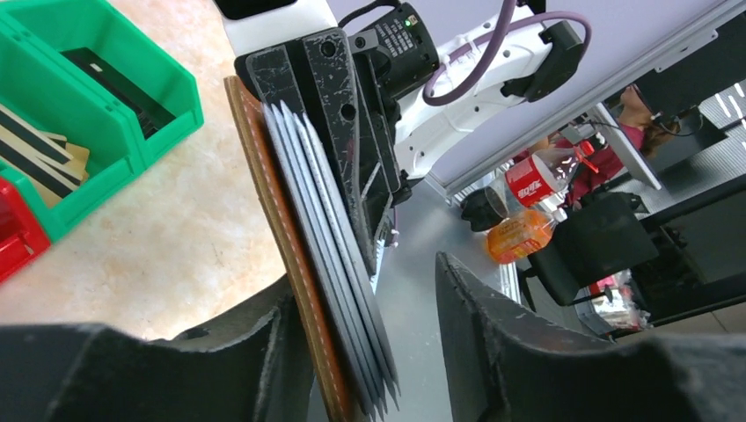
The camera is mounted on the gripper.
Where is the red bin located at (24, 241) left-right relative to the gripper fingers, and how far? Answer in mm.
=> left: 287 mm
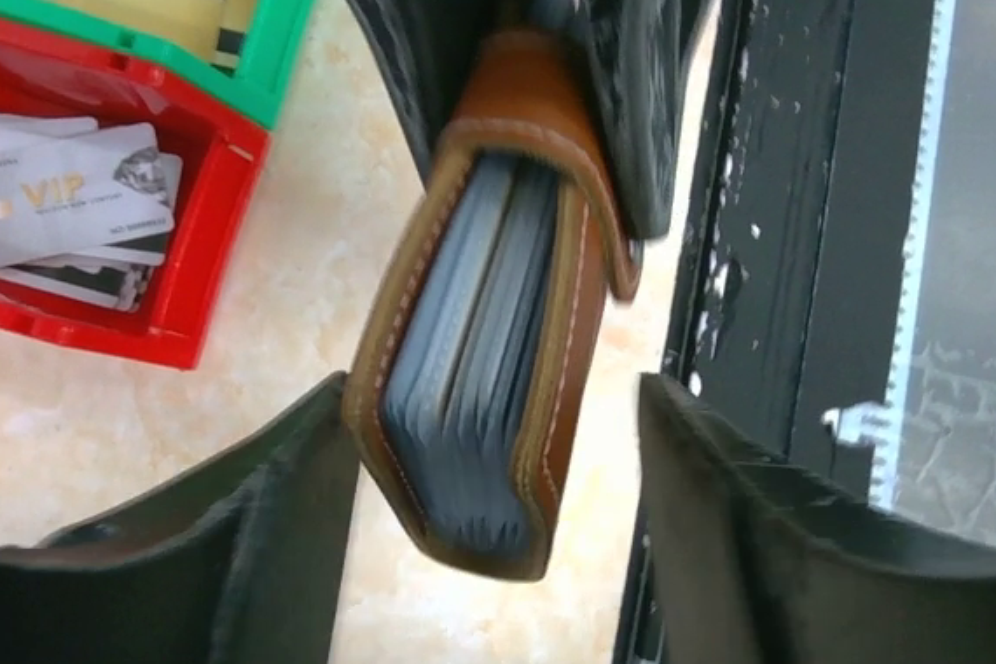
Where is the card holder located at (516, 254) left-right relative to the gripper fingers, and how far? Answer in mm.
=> right: 2 mm
